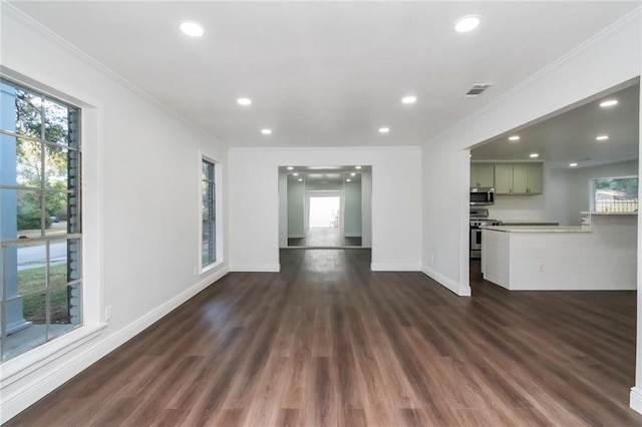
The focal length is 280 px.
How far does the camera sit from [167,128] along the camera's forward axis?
354 centimetres

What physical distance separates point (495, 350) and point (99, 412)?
10.4ft

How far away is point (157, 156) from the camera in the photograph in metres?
3.37

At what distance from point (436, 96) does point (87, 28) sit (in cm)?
312

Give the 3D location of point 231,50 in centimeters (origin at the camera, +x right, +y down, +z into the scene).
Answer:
(-69, -126, 216)

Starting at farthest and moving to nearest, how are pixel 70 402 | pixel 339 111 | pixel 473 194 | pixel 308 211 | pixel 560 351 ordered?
pixel 308 211
pixel 473 194
pixel 339 111
pixel 560 351
pixel 70 402

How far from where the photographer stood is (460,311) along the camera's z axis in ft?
11.8

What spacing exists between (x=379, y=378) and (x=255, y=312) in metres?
1.92

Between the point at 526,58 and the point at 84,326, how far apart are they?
4.36 m

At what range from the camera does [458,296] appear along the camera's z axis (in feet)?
13.8

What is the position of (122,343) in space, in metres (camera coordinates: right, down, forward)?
(-1.93, 1.27, 2.73)

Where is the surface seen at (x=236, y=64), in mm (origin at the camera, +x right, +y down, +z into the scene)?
(-717, -1260, 2365)

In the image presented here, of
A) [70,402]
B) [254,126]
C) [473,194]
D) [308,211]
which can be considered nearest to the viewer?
[70,402]

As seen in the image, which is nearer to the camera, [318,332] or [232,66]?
[232,66]

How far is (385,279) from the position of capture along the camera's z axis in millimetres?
5203

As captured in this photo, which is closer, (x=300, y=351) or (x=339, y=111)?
(x=300, y=351)

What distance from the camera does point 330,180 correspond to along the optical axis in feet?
40.1

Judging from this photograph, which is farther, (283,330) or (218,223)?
(218,223)

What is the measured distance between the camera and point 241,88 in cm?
285

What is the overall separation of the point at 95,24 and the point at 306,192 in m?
10.8

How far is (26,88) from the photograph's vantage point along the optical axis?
2.03m

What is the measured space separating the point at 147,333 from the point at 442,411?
113 inches

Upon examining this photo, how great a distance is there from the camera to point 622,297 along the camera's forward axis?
408cm
